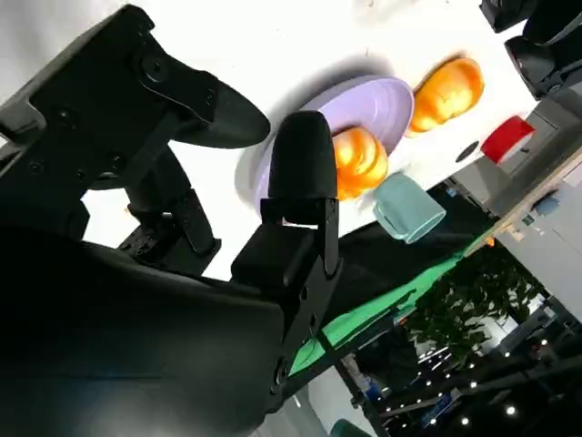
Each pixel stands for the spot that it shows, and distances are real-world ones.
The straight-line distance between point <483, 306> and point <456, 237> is 3.57 m.
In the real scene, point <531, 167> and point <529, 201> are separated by 0.19 m, point to point.
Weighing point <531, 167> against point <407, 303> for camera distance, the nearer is point <407, 303>.
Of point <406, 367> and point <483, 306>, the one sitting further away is point <483, 306>.
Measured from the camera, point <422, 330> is 4.37 m away.
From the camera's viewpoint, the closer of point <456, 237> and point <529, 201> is point <456, 237>.
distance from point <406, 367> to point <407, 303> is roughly 2.46 m
